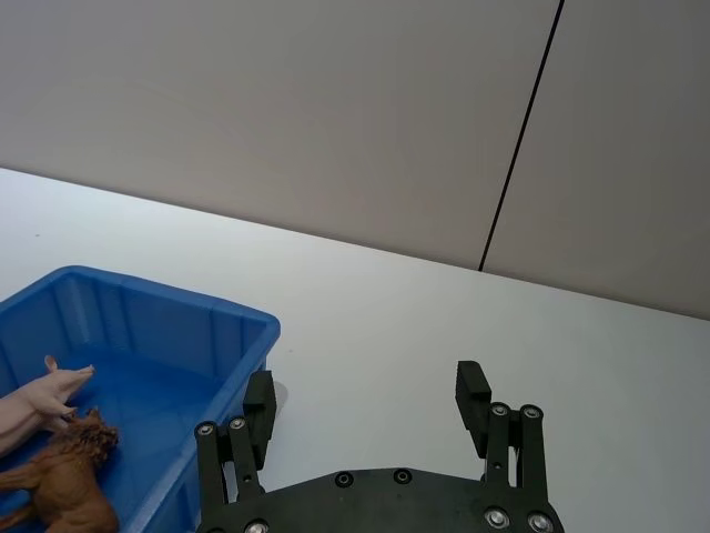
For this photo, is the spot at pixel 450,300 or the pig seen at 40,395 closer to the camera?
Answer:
The pig seen at 40,395 is closer.
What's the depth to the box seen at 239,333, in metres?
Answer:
Roughly 0.315 metres from the viewpoint.
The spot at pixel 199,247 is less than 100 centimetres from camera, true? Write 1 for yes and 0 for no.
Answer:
1
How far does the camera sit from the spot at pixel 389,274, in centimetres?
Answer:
Roughly 51.3 centimetres.
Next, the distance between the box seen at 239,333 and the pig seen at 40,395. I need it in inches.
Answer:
I get 5.0 inches.
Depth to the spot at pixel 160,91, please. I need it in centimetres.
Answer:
That's 53.0 centimetres.
